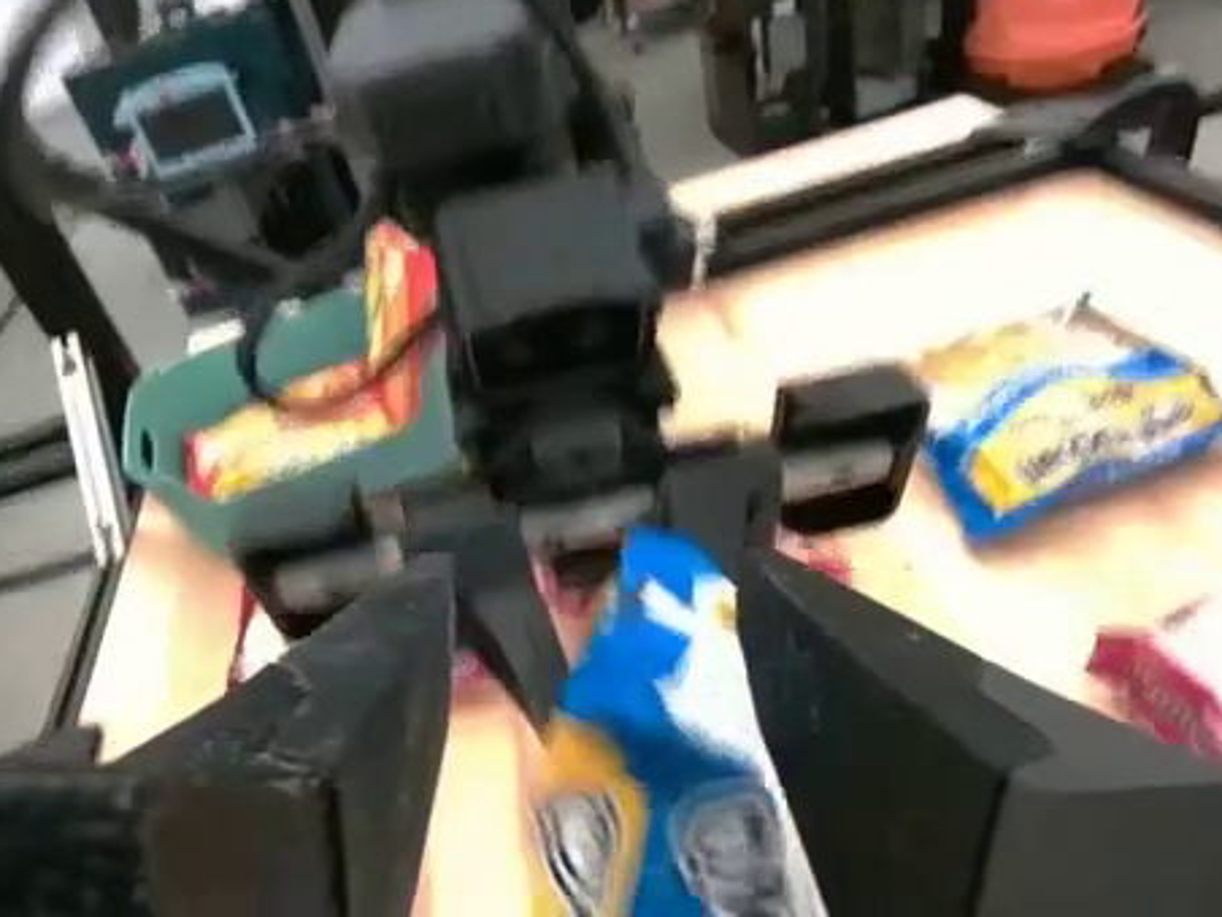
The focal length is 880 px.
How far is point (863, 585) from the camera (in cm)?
39.7
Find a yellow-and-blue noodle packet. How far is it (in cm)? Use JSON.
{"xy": [1074, 407], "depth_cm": 40.9}
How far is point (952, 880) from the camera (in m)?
0.063
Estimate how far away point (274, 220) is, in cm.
270.6
